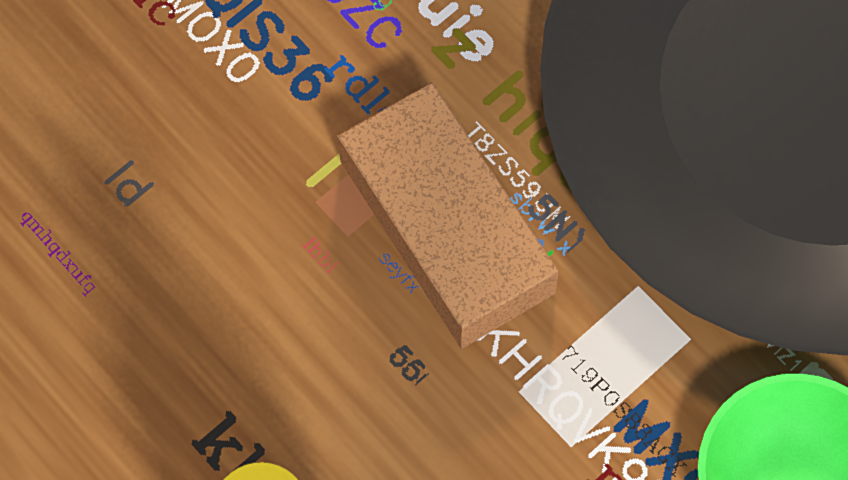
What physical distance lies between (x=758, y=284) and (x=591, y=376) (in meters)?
0.082

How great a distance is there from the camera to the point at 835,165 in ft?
3.031

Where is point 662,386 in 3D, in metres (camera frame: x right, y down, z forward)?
(0.103, 0.063, 0.896)

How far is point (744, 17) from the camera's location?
0.948 metres

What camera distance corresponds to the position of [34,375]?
0.900 m

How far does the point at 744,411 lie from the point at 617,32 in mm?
184

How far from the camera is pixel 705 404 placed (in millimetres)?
893

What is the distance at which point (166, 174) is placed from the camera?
93.0 centimetres

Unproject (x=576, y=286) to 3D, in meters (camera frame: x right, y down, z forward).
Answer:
(0.067, 0.020, 0.911)

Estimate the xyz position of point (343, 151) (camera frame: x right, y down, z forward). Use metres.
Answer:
(-0.035, -0.039, 0.907)

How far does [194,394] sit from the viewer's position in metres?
0.896

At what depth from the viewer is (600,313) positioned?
2.975ft

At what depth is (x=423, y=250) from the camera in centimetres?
88.2

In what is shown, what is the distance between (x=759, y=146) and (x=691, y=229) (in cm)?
5.3

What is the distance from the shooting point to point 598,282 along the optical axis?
91.1cm

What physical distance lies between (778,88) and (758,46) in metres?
0.022

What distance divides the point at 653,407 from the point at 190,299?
20.6 centimetres

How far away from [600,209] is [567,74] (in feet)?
0.215
